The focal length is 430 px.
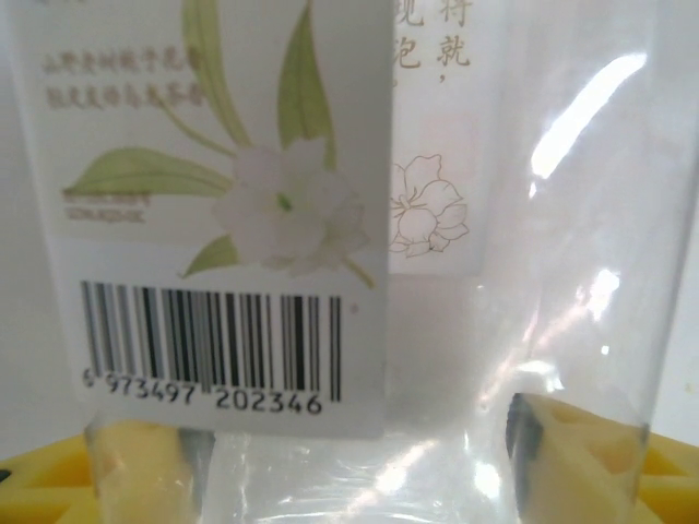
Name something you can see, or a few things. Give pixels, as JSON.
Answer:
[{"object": "clear plastic bottle", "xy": [329, 218]}]

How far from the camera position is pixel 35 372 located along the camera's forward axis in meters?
0.135

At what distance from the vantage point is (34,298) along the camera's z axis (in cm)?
13.5

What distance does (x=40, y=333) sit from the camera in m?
0.135

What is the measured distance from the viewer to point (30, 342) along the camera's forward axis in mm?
135

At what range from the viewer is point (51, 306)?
5.32 inches

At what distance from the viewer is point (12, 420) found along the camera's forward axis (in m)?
0.135

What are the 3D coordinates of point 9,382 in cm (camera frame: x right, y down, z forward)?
(-10.8, 3.9, 13.5)

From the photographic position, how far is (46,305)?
5.32 inches

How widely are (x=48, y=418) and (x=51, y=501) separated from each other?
0.098m

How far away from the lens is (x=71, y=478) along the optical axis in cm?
6.2

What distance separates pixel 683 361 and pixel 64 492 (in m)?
0.163

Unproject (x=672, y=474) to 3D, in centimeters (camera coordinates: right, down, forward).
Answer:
(4.6, 3.0, 6.1)

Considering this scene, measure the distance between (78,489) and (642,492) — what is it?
0.253 ft
